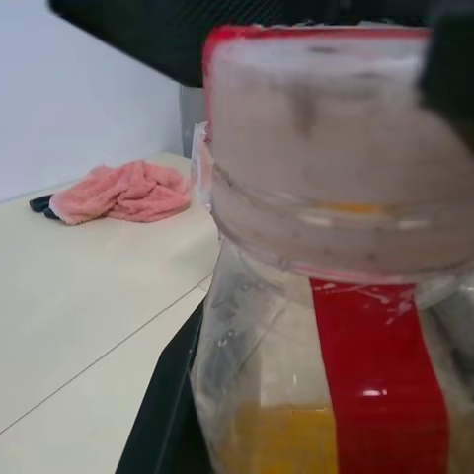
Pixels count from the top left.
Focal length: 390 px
length of the pink cloth: 18.6cm
depth to the pink cloth: 56.1cm
